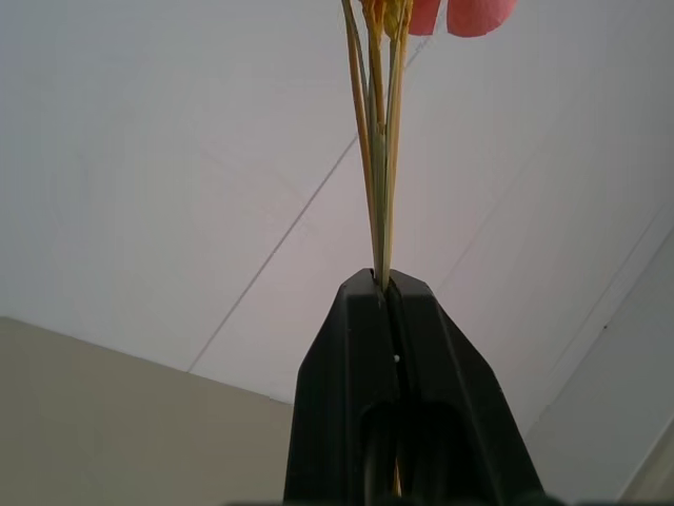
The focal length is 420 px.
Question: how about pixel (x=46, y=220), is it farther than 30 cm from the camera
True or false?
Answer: true

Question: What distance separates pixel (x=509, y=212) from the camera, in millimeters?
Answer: 833

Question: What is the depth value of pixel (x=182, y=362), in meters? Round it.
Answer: 0.60

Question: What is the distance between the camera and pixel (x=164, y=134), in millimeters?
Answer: 467

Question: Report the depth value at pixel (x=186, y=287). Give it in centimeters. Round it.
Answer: 55

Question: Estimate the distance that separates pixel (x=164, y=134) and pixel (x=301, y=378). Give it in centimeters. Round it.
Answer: 47

